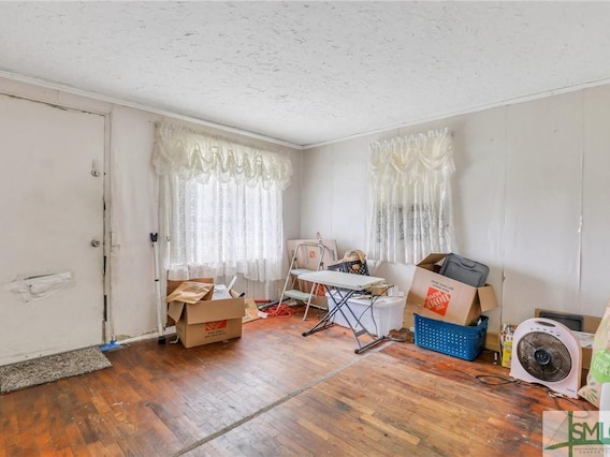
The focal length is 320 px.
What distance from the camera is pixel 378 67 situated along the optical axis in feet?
7.79

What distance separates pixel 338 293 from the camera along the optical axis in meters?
3.60

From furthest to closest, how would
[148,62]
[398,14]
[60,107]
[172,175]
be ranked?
[172,175] → [60,107] → [148,62] → [398,14]

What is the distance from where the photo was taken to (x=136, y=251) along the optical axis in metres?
3.23

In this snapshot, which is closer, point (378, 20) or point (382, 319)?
point (378, 20)

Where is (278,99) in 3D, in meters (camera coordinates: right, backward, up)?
(-0.25, -3.03, 1.24)

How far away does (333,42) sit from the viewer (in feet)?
6.72

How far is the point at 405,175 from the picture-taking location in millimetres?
3603

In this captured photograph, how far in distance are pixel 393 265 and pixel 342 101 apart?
1995 mm

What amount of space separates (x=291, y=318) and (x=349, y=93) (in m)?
2.73

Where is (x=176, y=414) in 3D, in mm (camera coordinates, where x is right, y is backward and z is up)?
(-806, -1997, -1174)

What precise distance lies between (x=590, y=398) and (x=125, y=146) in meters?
4.30

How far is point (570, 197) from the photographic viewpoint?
8.75ft

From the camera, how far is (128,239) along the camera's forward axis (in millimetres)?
3172

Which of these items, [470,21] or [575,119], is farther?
[575,119]

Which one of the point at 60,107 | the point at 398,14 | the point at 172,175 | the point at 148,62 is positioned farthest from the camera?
the point at 172,175

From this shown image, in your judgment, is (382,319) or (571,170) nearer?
(571,170)

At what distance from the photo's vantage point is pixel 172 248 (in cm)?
345

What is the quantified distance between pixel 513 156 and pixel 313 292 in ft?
8.94

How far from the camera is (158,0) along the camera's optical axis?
168 cm

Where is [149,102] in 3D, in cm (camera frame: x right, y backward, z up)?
(-154, -317, 126)

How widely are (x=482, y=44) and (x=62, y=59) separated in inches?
116

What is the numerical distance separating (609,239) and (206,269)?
3847 millimetres
